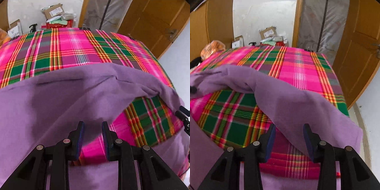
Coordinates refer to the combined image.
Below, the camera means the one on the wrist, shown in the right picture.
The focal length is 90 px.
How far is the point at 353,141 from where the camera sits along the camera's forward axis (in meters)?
0.110

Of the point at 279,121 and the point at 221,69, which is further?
the point at 221,69

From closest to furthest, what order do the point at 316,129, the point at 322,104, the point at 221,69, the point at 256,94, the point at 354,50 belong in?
the point at 316,129 < the point at 322,104 < the point at 256,94 < the point at 221,69 < the point at 354,50

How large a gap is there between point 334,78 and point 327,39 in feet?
4.863

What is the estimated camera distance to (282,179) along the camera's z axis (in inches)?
3.18

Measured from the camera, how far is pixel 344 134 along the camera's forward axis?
0.120m

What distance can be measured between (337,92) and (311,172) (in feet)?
0.658

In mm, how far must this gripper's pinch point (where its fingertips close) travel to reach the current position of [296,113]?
27

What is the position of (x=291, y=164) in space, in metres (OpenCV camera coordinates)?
(0.008, 0.097, 0.098)

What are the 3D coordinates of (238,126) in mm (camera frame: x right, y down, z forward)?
(-82, 53, 135)

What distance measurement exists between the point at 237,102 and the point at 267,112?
76mm

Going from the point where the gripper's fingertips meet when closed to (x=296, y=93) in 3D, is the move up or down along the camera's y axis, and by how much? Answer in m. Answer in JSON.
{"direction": "up", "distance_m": 0.051}

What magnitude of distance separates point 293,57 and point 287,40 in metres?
1.027

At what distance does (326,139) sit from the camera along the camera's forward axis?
116mm

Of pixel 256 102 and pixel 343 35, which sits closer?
pixel 256 102

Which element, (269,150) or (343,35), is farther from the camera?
(343,35)

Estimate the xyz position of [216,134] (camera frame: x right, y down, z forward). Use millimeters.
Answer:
(-129, 68, 118)

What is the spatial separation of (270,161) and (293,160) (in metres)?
0.033

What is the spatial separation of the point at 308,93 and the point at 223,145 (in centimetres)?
17.7

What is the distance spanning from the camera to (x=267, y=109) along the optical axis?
0.155m

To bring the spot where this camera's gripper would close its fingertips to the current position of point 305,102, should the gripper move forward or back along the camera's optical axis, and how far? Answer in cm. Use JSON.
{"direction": "forward", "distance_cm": 2.4}

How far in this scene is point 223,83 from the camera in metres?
0.193

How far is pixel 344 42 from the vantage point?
105.0 centimetres

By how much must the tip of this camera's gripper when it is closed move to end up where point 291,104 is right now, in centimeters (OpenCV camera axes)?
(0.4, -3.1, 2.6)

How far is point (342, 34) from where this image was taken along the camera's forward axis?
1064 millimetres

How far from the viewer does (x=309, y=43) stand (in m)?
1.357

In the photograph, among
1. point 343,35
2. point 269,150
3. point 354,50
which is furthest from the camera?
point 343,35
